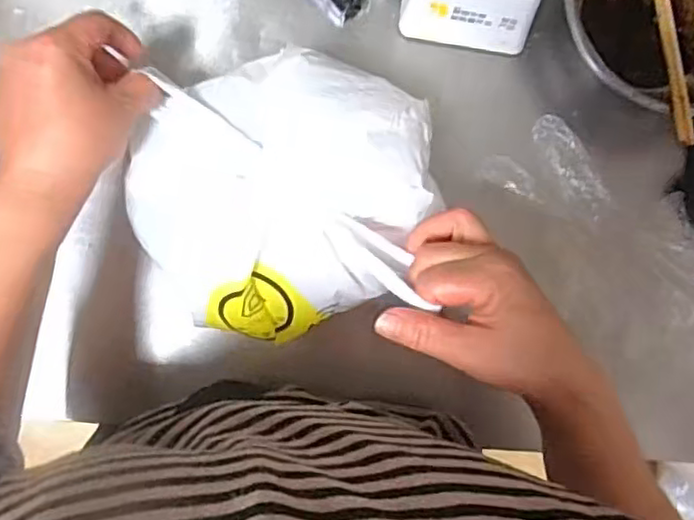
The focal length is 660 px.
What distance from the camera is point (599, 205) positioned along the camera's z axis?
1.715 feet

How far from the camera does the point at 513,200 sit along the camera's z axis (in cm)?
51.3

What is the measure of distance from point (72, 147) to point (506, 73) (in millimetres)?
354

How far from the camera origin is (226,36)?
1.763ft

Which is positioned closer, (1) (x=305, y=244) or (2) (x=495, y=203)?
(1) (x=305, y=244)

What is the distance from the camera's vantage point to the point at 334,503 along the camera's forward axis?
247 mm

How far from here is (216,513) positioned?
0.235 meters

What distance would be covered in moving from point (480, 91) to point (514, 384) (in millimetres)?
284

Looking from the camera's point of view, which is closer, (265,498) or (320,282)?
(265,498)

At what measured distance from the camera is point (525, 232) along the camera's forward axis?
0.514 m

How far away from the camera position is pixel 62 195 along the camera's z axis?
37.4cm

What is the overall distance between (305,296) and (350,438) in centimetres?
14.2

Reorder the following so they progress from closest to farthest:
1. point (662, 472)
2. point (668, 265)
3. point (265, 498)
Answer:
point (265, 498), point (668, 265), point (662, 472)

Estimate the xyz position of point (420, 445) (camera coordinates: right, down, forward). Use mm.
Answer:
(34, 86, 301)

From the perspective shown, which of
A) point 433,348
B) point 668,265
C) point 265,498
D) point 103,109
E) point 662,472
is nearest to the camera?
point 265,498

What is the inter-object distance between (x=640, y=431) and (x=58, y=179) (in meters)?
0.444

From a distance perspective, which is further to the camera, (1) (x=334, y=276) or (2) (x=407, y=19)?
(2) (x=407, y=19)

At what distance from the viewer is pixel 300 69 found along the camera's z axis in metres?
0.418

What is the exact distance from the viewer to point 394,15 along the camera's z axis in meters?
0.535

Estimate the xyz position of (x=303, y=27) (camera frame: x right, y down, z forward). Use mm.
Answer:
(-33, -184, 534)

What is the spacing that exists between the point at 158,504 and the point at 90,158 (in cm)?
21.6

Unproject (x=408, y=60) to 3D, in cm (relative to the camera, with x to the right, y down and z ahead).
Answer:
(5.1, -16.2, 53.9)

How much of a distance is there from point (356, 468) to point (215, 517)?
0.063m
